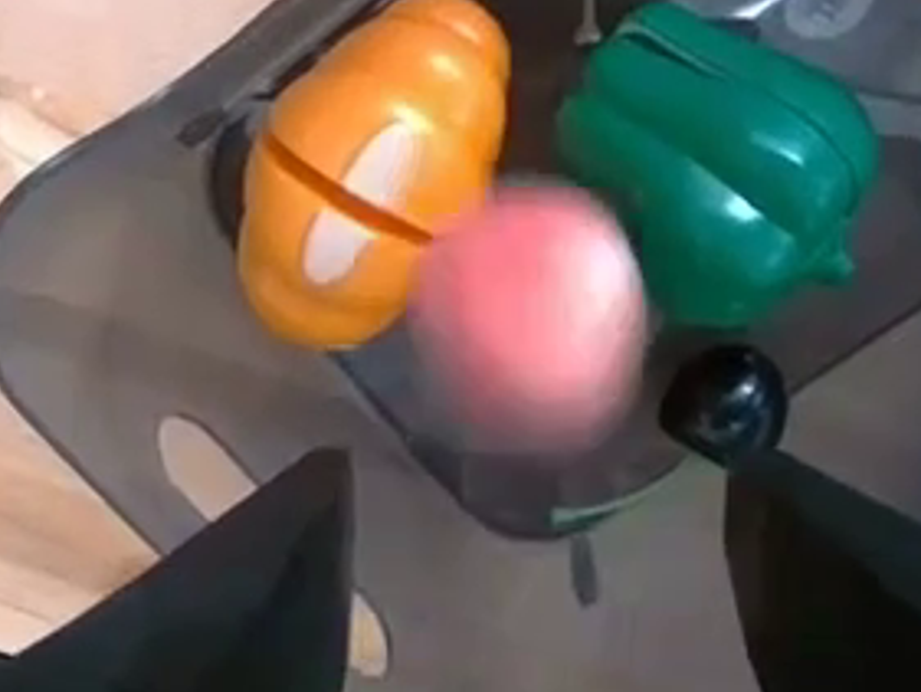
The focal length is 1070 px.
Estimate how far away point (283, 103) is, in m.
0.19
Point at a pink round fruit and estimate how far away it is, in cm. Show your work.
Location: (532, 286)
Opposite edges: (411, 321), (644, 321)
Apparent span = 644 - 411 = 233 px
Actual span: about 4.0 cm
Depth = focal length * actual span / apparent span = 1070 * 4.0 / 233 = 18.4 cm
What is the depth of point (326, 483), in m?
0.10
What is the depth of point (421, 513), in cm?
24.5
